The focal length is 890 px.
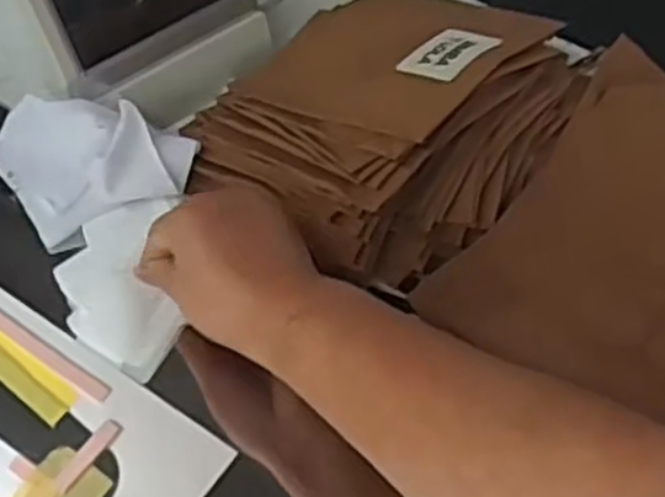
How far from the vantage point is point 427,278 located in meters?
0.544

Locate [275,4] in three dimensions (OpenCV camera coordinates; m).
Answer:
(-0.043, -0.181, 0.685)

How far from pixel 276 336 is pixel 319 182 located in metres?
0.134

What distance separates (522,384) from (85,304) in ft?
0.953

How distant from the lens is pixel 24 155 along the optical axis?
0.595 metres

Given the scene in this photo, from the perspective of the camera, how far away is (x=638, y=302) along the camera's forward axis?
56.5 centimetres

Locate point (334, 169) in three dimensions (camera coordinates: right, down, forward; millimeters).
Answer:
(1, -45, 525)

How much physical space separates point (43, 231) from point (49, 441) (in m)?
0.143

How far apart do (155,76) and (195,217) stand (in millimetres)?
184

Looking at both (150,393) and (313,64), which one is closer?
(150,393)

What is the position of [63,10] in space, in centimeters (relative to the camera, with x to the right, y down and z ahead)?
(-16.9, -14.8, 57.3)

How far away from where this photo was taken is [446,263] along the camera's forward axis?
54.4cm

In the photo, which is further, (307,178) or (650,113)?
(650,113)

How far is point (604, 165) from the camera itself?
593 millimetres

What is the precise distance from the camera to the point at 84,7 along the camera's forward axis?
1.904 ft

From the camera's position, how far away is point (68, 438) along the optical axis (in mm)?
496

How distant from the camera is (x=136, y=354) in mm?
525

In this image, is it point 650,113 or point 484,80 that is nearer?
point 484,80

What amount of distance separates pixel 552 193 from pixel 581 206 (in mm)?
25

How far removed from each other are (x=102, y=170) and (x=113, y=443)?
166 mm

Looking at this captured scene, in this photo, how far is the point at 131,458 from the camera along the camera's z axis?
0.490m
